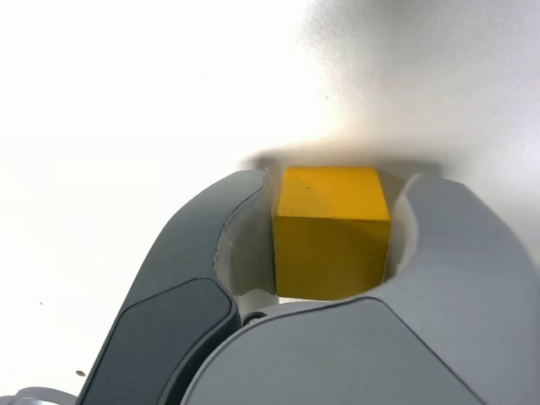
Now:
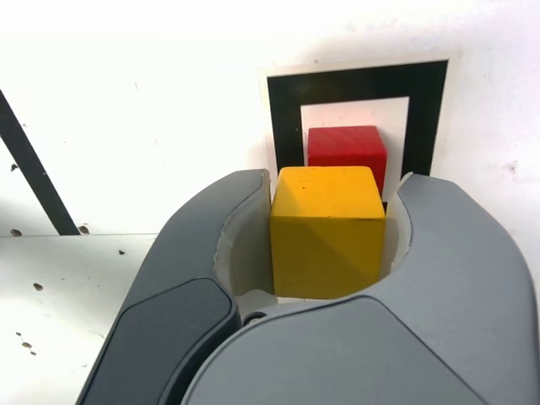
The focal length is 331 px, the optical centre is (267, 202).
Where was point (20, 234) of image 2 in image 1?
out of view
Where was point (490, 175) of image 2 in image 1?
out of view
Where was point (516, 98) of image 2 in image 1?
out of view
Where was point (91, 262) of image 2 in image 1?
out of view
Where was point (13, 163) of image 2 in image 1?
out of view
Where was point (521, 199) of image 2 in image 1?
out of view
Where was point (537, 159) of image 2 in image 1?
out of view
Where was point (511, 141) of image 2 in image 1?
out of view
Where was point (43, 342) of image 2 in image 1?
out of view
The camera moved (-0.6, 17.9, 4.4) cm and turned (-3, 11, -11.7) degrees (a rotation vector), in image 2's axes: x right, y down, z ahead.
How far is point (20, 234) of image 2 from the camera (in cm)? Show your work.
Match in image 1: out of view, so can't triangulate
Depth ≈ 27.9 cm
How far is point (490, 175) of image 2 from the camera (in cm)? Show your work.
Match in image 1: out of view, so can't triangulate
Depth ≈ 20.6 cm
